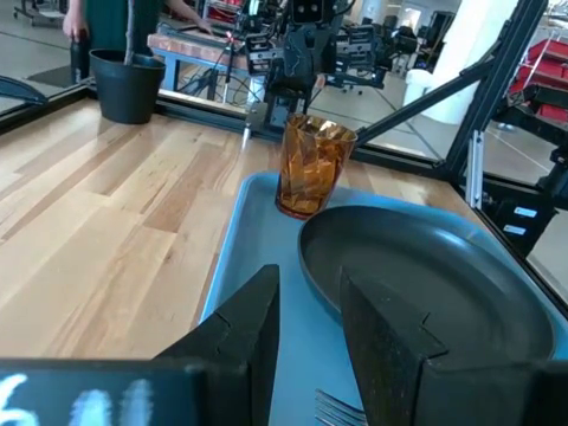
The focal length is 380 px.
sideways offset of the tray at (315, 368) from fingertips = 0.017 m to the right
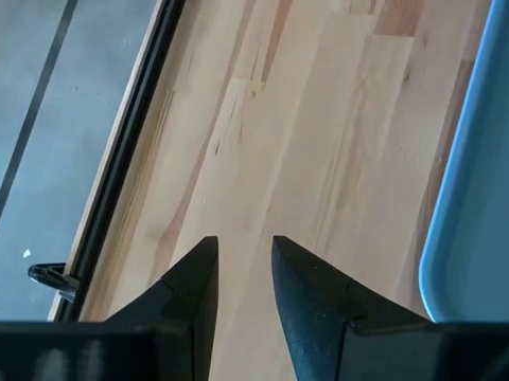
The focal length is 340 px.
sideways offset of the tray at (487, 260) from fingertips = 0.216 m to the right
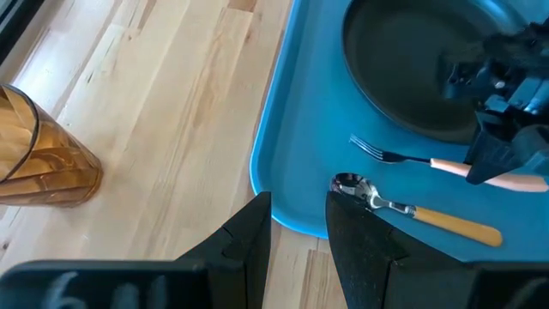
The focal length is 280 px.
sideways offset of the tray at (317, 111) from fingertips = 0.040 m to the right
